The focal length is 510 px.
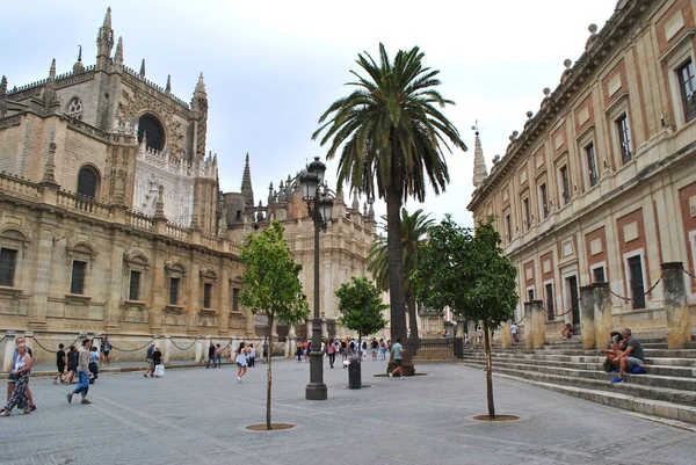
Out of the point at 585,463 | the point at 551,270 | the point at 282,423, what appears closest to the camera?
the point at 585,463

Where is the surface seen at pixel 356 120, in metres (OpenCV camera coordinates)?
(0.35, -4.56, 20.56)

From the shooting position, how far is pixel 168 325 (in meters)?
29.6

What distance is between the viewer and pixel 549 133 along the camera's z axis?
23484 millimetres

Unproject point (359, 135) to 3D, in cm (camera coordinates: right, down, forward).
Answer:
(42, -375, 1956)

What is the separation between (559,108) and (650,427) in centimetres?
1747

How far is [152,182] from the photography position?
5000 cm

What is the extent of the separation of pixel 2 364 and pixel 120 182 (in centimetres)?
2766

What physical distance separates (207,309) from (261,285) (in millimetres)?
23610

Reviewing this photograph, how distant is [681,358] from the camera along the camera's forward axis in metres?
10.0

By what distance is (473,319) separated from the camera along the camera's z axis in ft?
30.7

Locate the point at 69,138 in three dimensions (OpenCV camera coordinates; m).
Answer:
(-22.38, -7.54, 40.75)

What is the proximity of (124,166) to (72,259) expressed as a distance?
2241 centimetres

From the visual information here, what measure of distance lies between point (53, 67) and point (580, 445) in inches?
2234

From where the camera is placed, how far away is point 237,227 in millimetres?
69750

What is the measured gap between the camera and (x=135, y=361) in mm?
26359

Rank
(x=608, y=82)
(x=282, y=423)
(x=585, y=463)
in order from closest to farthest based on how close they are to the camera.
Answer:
1. (x=585, y=463)
2. (x=282, y=423)
3. (x=608, y=82)

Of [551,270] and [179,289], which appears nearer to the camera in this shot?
[551,270]

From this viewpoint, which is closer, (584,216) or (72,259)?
(584,216)

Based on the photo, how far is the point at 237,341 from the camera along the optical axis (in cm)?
3216

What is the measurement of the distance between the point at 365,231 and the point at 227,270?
3948cm

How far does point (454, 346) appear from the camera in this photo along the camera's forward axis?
97.0 feet
